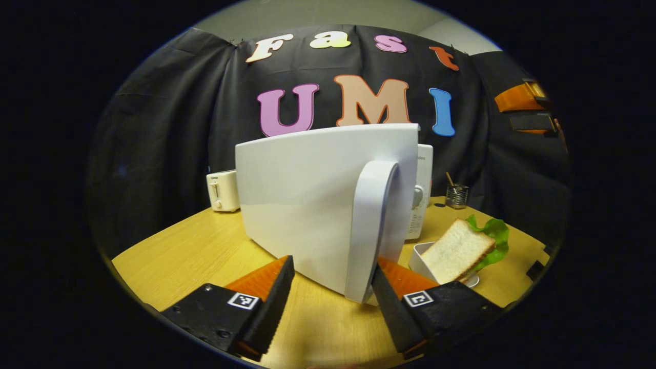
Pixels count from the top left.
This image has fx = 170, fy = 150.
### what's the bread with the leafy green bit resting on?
it's resting on a small white dish on the table.

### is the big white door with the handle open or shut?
it's open, swung out towards the camera.

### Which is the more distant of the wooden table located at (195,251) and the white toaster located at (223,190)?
The white toaster.

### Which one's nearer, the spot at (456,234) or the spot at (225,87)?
The spot at (456,234).

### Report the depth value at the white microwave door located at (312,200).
154 mm.

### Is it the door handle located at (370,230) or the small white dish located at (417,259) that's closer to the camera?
The door handle.

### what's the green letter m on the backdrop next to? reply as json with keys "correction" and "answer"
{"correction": "the m isn't green, it's orange-brown", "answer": "it's between a purple u and a blue i"}

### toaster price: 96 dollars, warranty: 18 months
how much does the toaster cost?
96 dollars

